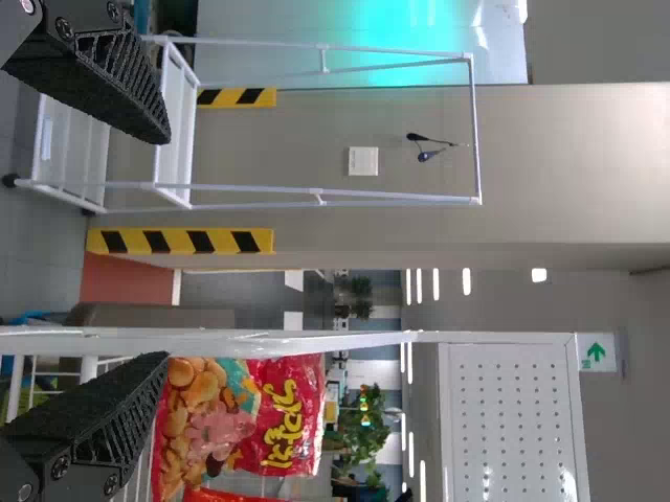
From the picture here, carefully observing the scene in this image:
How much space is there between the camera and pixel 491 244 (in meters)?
1.572

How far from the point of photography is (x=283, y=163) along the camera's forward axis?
5.427 feet

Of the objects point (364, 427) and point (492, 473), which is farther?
point (364, 427)

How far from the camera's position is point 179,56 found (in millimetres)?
1395

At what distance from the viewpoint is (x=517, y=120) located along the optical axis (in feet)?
5.318

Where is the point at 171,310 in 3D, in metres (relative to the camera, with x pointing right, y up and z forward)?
(-0.348, -0.135, 0.876)

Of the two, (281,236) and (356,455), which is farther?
(356,455)

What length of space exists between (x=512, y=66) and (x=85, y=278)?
1937 millimetres

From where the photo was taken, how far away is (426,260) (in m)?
1.903

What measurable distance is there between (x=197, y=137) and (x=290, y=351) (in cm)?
154.3

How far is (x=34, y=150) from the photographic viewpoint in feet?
4.552

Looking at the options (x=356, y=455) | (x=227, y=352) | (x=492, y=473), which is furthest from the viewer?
(x=356, y=455)

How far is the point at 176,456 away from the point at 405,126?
146.1cm

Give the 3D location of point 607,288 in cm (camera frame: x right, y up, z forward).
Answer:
(149.8, -22.5, 223.3)

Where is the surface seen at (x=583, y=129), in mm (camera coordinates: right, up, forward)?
(973, 462, 1591)

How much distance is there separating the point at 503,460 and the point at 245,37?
6.063 ft

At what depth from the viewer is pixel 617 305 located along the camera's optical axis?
7.120 ft

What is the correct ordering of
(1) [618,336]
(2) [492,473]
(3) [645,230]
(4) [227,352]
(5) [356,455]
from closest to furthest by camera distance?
(4) [227,352], (2) [492,473], (3) [645,230], (1) [618,336], (5) [356,455]

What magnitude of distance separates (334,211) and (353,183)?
13.5cm

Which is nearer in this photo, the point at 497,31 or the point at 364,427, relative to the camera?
the point at 497,31

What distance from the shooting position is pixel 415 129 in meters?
1.635

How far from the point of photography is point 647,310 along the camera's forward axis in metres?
1.999

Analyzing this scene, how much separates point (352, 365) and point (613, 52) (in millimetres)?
5368
